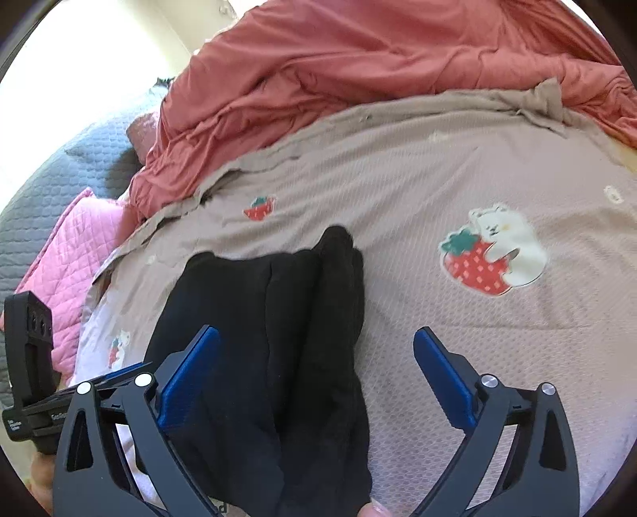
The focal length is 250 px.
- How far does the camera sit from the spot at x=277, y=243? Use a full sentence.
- The spot at x=277, y=243 is at a depth of 292 millimetres.
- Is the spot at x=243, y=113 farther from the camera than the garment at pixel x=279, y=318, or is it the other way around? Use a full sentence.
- Looking at the spot at x=243, y=113 and the garment at pixel x=279, y=318, the one further back is the spot at x=243, y=113.
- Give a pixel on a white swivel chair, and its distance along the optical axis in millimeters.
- I can't answer that: there isn't a white swivel chair in the photo.
